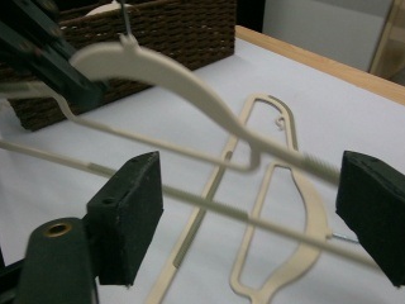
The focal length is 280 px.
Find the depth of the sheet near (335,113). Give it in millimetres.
374
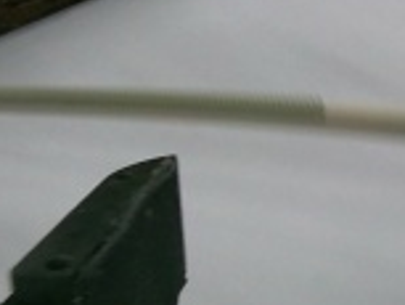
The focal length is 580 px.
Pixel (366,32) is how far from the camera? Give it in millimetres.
365
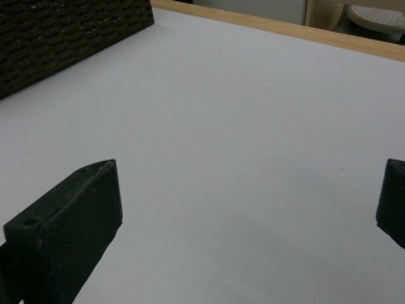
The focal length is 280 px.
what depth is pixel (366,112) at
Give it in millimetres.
286
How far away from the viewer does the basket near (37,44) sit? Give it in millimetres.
389
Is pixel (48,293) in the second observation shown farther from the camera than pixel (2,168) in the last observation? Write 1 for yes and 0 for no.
0
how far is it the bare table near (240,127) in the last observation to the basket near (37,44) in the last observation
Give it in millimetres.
306
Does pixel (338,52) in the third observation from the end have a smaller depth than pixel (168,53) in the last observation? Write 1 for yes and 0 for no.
0
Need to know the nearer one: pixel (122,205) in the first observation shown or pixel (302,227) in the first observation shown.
pixel (122,205) in the first observation shown
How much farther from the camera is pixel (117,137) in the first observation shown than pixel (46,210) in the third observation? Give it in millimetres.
308
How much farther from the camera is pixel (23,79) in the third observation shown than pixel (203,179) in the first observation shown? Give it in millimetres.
86
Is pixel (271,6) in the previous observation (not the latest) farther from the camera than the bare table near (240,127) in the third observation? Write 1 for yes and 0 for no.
1
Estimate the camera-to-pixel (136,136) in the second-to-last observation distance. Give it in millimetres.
335
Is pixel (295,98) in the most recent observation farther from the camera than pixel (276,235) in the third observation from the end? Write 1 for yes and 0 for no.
1
